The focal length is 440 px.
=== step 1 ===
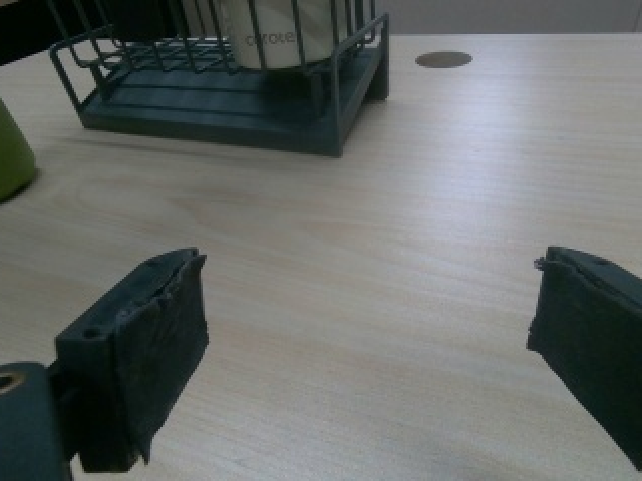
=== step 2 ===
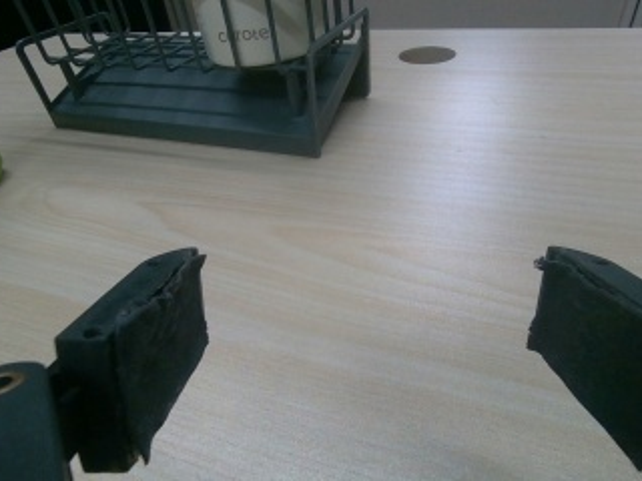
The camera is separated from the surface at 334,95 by 292mm.
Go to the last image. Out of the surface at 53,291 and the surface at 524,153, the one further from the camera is the surface at 524,153.
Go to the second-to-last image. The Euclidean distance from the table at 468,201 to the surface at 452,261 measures 51mm.
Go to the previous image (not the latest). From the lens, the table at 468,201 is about 235mm away.
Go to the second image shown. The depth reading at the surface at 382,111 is 326mm.
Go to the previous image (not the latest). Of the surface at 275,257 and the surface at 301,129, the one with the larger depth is the surface at 301,129.
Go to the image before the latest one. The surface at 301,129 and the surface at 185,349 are 222mm apart.
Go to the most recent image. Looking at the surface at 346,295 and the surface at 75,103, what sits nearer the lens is the surface at 346,295.
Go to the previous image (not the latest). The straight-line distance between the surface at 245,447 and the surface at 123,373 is 91mm.
